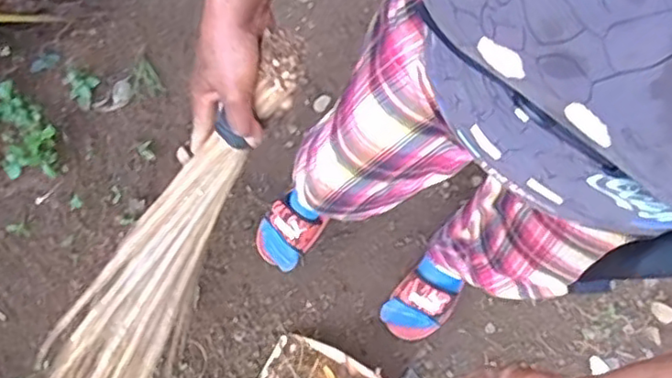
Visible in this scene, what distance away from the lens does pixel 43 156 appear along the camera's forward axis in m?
1.202

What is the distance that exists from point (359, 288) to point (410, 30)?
30.51 inches

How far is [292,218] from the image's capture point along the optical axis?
1186 millimetres

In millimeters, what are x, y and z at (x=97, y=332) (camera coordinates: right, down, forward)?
(-293, 177, 761)

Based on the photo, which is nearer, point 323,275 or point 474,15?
point 474,15

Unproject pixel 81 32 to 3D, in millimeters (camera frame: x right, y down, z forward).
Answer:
(-528, -325, 1306)

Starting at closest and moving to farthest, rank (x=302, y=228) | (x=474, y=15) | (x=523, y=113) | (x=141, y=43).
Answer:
1. (x=474, y=15)
2. (x=523, y=113)
3. (x=302, y=228)
4. (x=141, y=43)

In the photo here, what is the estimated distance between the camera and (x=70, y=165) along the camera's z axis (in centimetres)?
123.0

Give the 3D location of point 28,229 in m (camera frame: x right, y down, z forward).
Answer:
(-0.595, 0.078, 1.199)

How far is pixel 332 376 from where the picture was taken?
114.1cm

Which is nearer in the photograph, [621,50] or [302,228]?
[621,50]

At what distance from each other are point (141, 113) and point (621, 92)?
3.773 ft

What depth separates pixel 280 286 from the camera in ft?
4.116

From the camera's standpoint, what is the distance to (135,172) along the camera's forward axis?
1.267 metres

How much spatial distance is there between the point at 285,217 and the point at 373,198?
46.8 centimetres

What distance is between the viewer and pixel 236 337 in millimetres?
1207

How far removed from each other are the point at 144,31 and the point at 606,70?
120.7 centimetres

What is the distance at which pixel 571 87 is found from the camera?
0.919 feet

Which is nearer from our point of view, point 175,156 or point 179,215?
point 179,215

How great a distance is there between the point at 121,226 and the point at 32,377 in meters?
0.324

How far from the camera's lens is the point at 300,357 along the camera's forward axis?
1181 millimetres

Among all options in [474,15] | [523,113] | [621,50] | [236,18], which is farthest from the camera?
[236,18]

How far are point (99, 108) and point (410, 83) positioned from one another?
0.858 m
